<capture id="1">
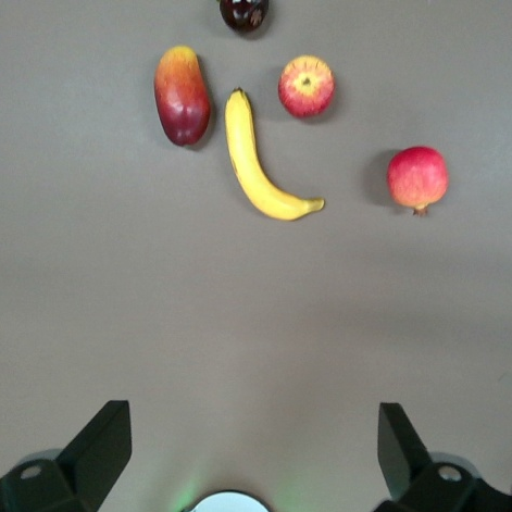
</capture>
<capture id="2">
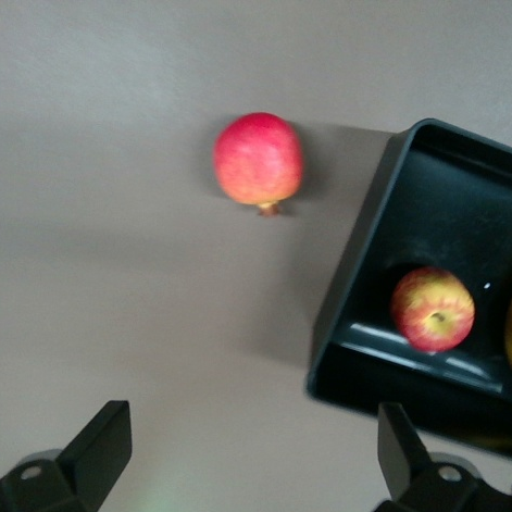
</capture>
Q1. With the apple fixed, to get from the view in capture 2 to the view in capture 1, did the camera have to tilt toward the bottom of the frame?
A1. Yes

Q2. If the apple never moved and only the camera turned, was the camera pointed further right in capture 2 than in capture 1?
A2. No

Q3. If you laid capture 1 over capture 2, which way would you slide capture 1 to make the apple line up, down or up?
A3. Down

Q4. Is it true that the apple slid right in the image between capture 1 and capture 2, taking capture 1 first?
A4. Yes

